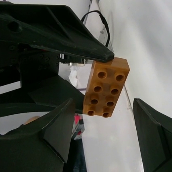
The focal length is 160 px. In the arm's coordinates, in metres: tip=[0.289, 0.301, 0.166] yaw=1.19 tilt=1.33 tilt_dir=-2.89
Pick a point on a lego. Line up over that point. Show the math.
Lego: at (105, 88)
Where the gripper would land: (112, 100)
Offset right in the image ≈ 0.002 m
Offset up in the image ≈ 0.012 m
Image right, in the arm's axes = (cos(yaw), sin(yaw)) = (cos(1.19), sin(1.19)) = (0.372, 0.928)
Image up, in the arm's axes = (-sin(yaw), cos(yaw)) = (-0.928, 0.372)
Move = offset right * image right + offset up * image up = 0.002 * (0.372, 0.928) + 0.012 * (-0.928, 0.372) = (-0.010, 0.006) m
Goal = tip + move = (0.289, 0.301) + (-0.010, 0.006) = (0.279, 0.307) m
Length of the move = sqrt((-0.010)^2 + 0.006^2) = 0.012 m
Lined up before moving (within 0.02 m)? 0.012 < 0.02, so yes
